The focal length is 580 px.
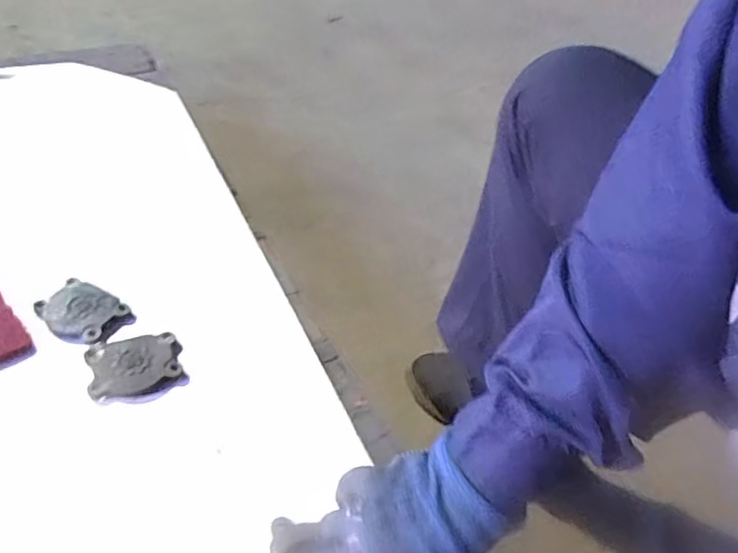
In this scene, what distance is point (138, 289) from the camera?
863 mm

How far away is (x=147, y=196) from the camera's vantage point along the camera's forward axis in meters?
0.922

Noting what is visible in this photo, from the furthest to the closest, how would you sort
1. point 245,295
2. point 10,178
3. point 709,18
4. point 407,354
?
point 10,178 > point 407,354 > point 245,295 > point 709,18

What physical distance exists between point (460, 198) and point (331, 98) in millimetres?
403

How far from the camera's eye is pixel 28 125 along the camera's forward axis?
3.095ft

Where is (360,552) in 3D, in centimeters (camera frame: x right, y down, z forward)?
(-0.6, 17.6, 37.0)

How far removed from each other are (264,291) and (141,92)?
1.756 ft

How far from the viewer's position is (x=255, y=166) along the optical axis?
1035 millimetres

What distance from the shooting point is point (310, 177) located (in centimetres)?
103.6

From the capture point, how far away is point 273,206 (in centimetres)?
97.3

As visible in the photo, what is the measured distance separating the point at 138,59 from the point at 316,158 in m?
0.375

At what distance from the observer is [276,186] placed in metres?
1.012

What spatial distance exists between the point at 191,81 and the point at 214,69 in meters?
0.082

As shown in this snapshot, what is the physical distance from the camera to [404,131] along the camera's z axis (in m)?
1.137

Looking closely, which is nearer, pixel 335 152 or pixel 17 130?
pixel 17 130

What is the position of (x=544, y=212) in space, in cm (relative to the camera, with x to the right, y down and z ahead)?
(12.7, -4.6, 42.0)

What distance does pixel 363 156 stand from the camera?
3.556ft

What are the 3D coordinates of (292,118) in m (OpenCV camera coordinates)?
(-0.151, -0.311, 1.141)

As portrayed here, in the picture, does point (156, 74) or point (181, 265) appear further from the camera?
point (156, 74)

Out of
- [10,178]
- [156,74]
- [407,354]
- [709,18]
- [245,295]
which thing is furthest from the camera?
[156,74]

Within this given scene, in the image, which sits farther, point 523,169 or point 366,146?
point 366,146

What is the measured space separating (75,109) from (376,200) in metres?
0.534

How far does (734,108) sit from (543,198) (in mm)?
187
